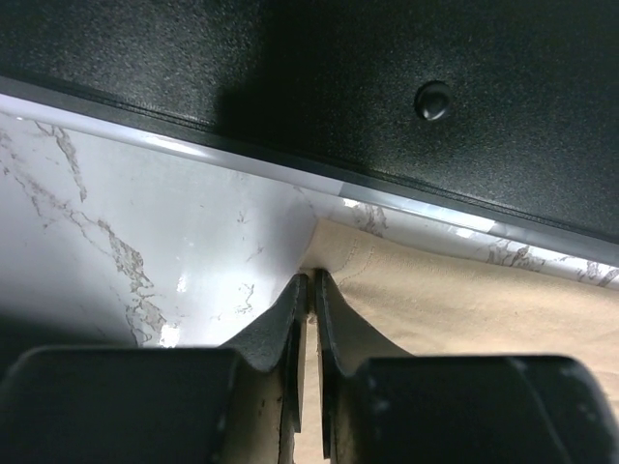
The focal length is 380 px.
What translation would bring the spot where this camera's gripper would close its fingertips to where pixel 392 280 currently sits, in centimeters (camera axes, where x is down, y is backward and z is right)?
(0.0, -0.3, 3.3)

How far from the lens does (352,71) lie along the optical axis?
0.076 m

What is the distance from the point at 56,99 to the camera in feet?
0.235

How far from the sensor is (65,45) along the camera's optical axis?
0.222ft

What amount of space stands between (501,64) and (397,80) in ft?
0.073

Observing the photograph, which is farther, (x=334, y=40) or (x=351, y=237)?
(x=351, y=237)

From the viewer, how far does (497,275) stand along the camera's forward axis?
0.156m

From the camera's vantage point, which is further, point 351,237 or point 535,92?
point 351,237

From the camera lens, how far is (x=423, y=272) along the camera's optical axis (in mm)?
152

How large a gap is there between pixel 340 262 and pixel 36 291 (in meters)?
0.123

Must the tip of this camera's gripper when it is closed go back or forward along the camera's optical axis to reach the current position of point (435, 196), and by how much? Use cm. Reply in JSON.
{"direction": "back", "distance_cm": 5.7}

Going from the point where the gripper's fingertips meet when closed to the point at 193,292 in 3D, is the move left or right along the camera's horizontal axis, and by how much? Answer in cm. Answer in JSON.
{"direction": "left", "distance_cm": 4.8}

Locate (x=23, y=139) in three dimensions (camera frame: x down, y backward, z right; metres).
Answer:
(-0.028, -0.114, -0.089)

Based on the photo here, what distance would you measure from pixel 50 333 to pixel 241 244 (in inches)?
4.00

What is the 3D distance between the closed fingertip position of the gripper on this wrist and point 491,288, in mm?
76

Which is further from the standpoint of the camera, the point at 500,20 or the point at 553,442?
the point at 500,20

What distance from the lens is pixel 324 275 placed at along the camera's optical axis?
5.54 inches

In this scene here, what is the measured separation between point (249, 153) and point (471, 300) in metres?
0.123

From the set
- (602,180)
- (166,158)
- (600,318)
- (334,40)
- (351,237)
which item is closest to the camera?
(334,40)

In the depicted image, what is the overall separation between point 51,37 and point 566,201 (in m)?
0.119

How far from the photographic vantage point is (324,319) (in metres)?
0.099

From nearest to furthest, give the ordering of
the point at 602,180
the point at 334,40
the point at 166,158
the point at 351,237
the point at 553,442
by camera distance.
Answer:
the point at 553,442 < the point at 334,40 < the point at 602,180 < the point at 166,158 < the point at 351,237

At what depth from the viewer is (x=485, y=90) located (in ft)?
0.265

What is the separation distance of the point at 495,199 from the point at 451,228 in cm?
5.0

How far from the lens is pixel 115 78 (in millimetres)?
71

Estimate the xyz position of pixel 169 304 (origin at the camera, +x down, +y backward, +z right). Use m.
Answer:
(0.030, -0.160, -0.062)

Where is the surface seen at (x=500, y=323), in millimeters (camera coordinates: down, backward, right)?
(40, -169, 83)
